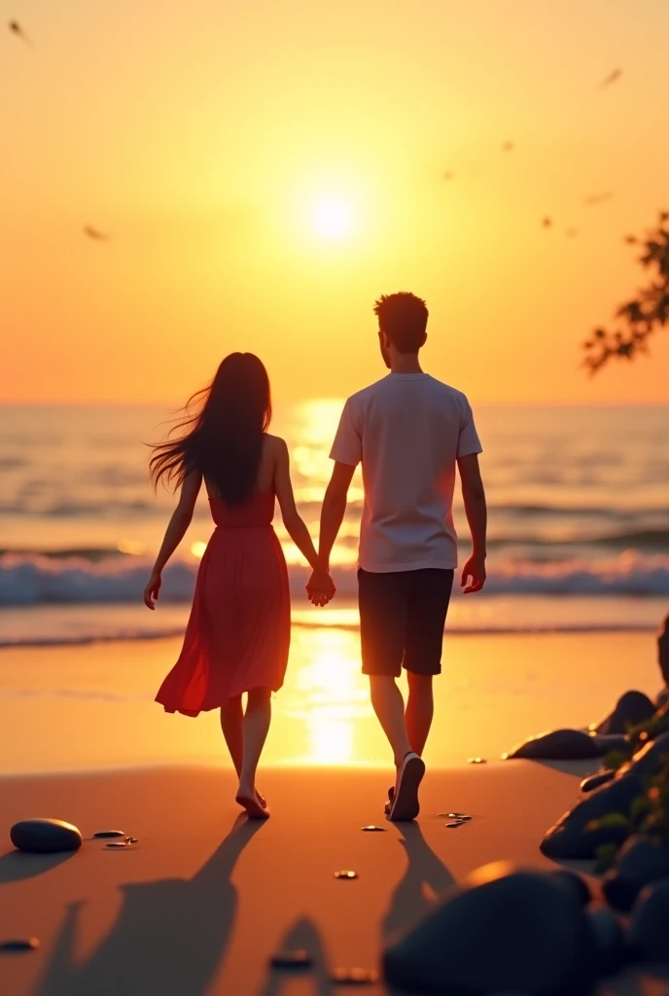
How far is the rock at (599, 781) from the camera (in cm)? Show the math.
Edges: (580, 789), (614, 771)
Actual size ≈ 17.9 cm
Apparent size = √((614 - 580)² + (789 - 771)²) = 38 px
Focal length ≈ 1490 px
Depth = focal length · actual size / apparent size = 1490 · 17.9 / 38 = 701.9 cm
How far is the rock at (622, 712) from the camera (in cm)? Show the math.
Edges: (599, 735), (641, 692)
Actual size ≈ 34.2 cm
Apparent size = √((641 - 599)² + (735 - 692)²) = 60 px
Depth = focal length · actual size / apparent size = 1490 · 34.2 / 60 = 849.3 cm
